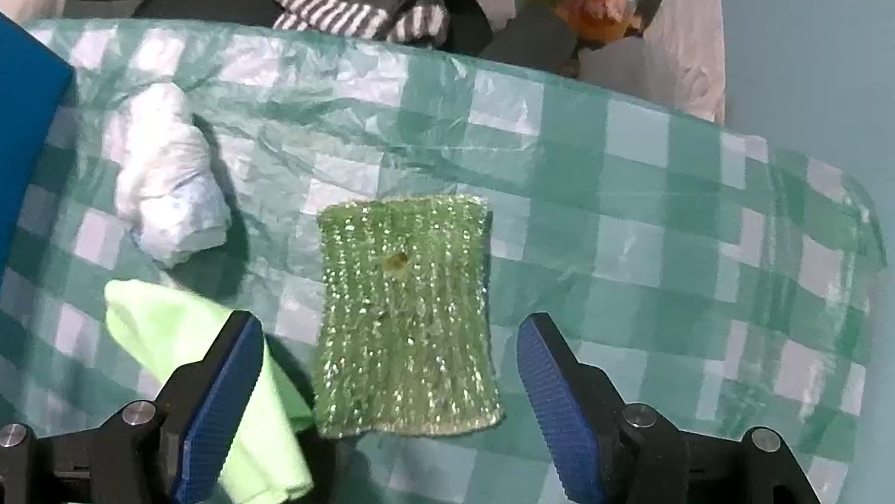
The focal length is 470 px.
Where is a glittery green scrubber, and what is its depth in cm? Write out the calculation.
Pixel: (403, 354)
Endpoints: (323, 323), (486, 312)
Size in the image = √((486 - 323)² + (323 - 312)²) = 163 px
Physical size ≈ 7.1 cm
Distance = focal length · physical size / size in the image = 470 · 7.1 / 163 = 20.5 cm
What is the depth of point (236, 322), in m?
0.107
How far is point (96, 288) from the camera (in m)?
0.228
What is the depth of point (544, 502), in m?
0.178
